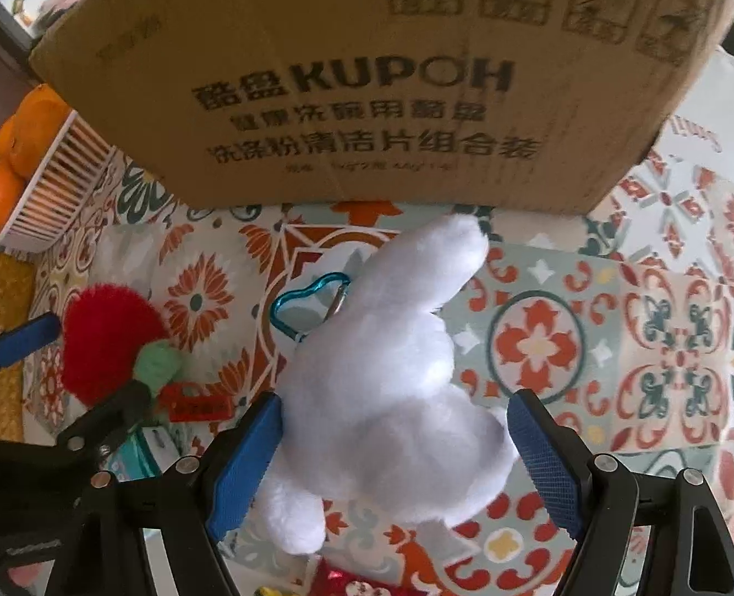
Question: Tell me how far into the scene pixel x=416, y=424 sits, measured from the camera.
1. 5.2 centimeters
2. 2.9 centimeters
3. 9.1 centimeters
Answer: 3

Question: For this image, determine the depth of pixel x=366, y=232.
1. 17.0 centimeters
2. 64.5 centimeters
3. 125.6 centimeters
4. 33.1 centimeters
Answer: 1

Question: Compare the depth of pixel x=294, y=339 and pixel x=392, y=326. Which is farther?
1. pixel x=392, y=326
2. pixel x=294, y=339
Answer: 2

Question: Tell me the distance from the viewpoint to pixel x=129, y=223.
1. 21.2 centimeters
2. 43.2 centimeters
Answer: 1

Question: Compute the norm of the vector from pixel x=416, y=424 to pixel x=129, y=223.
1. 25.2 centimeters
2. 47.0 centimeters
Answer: 1

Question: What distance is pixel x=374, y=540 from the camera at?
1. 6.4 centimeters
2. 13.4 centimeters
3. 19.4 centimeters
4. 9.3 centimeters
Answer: 2

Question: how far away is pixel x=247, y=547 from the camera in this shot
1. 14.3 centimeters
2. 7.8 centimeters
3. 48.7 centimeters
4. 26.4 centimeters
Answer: 1

